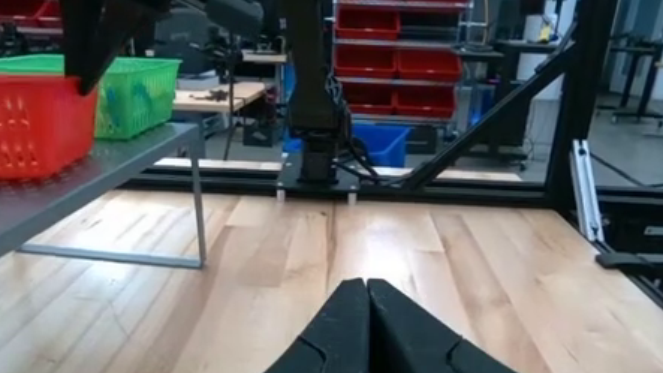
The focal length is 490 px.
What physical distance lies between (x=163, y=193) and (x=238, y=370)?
0.430 meters

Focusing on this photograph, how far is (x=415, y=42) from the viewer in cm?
367.3

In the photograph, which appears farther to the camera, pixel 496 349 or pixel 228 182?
pixel 228 182

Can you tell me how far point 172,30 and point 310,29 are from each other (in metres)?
2.350

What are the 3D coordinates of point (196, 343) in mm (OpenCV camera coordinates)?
(-113, 132, 395)

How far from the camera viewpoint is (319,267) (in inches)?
20.91

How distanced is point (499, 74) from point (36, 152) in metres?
3.855

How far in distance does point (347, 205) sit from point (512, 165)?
323.0 centimetres

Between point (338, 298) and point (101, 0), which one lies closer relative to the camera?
point (338, 298)

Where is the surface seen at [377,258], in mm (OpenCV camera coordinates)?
(53, 83, 556)

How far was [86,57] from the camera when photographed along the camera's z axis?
30.7 cm

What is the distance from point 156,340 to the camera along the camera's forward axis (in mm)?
397

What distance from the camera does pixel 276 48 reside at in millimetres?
3420

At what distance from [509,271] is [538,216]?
204 mm

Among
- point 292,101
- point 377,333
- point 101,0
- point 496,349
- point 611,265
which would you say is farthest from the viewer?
point 292,101

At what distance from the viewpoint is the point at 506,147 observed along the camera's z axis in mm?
3726

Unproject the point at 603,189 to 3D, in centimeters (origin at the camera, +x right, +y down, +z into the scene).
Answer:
(42.3, 0.5, 75.8)

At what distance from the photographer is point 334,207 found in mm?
711

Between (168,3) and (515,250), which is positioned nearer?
(168,3)

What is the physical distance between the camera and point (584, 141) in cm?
69.1

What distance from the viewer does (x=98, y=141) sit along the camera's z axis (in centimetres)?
39.2

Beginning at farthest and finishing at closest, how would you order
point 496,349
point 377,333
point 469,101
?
point 469,101 > point 496,349 > point 377,333

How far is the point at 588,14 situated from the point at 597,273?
340mm
